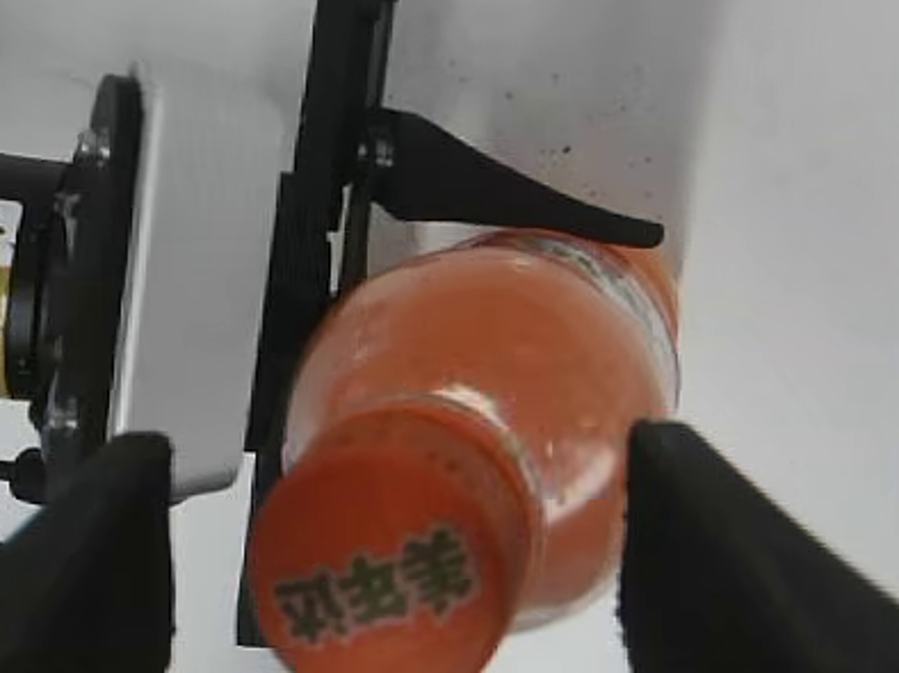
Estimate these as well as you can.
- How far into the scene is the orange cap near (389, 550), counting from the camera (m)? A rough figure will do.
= 0.12
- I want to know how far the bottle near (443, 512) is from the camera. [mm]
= 117
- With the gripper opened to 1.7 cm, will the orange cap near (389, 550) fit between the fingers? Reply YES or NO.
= NO
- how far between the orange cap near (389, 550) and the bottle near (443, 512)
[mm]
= 7
